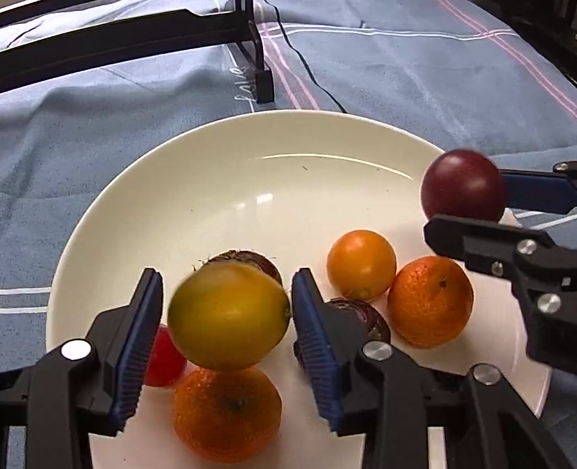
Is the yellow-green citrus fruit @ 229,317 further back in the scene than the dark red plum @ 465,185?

No

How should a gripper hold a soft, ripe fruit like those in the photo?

Gently, without squeezing hard

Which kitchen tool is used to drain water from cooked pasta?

A colander

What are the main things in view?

Fruits, a plate, gripper fingers, striped cloth

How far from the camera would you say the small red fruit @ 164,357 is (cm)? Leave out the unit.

14.9

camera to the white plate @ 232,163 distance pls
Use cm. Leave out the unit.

23.4

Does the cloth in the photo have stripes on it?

Yes, it does

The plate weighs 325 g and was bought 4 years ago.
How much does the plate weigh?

The plate weighs 325 g.

